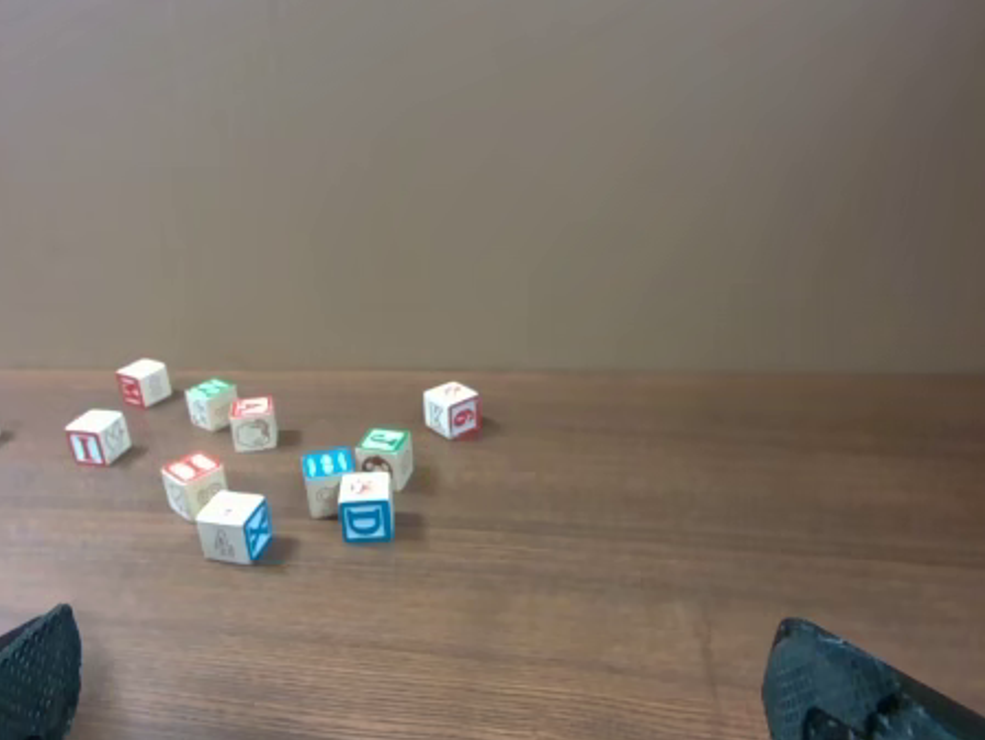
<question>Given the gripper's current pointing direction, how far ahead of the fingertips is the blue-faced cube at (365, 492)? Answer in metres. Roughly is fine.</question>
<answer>~0.28 m</answer>
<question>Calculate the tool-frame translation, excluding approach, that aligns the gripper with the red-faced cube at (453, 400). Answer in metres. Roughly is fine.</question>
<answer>Right 0.02 m / down 0.15 m</answer>
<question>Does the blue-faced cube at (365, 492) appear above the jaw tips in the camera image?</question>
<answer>Yes</answer>
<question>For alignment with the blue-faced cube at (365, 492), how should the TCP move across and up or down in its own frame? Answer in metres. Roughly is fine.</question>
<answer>Left 0.04 m / down 0.15 m</answer>
